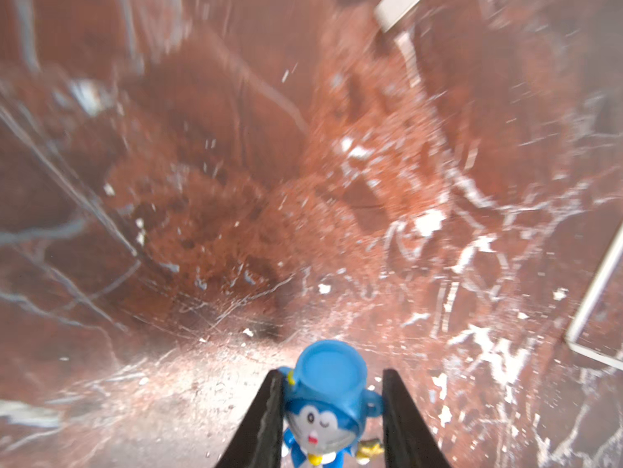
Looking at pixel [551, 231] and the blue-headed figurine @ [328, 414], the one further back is pixel [551, 231].
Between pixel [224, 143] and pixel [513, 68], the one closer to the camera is pixel [224, 143].
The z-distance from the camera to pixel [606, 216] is 23.9 cm.
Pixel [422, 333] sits 17.3 cm from the camera.
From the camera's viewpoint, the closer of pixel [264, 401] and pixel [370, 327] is pixel [264, 401].
